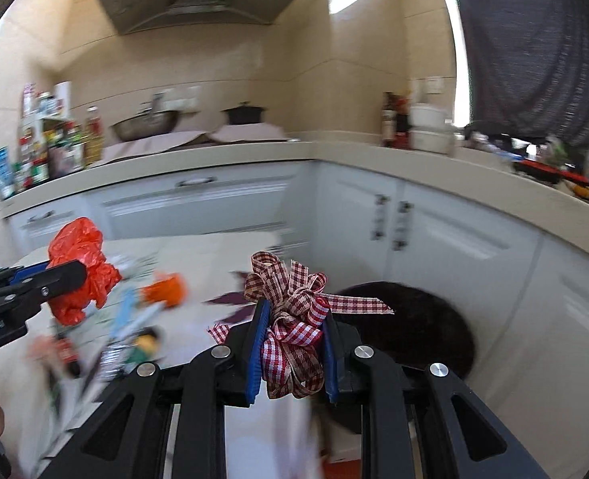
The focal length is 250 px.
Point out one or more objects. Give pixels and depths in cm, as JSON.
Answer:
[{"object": "dark bin", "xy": [417, 330], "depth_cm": 42.4}, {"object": "red-and-white checked ribbon bow", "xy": [293, 326], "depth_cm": 9.9}, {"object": "small bottle", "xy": [145, 342], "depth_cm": 19.7}, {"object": "orange scrap", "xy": [165, 290], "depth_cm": 27.2}]

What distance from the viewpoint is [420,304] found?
422 millimetres

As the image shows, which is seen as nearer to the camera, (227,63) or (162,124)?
(162,124)

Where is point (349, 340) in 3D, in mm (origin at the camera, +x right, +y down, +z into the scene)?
(21, 38, 87)

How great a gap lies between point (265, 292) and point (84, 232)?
159 mm

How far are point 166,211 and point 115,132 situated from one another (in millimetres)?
458

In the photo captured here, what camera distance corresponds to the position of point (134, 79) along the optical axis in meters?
0.869

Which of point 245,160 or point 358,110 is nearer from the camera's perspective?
point 245,160

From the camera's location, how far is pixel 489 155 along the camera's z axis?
0.663m

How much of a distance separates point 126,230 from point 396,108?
110.6 centimetres

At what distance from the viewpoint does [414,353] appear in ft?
1.382

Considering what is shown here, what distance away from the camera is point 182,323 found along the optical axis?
255mm

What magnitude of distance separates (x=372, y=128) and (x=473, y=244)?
759 millimetres

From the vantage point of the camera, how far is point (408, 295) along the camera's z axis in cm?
43.4

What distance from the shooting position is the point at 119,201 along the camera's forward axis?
62.7 cm

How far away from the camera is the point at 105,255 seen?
16.13 inches

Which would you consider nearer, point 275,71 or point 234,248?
point 234,248

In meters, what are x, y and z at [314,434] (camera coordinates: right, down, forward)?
(0.015, 0.150, 0.147)
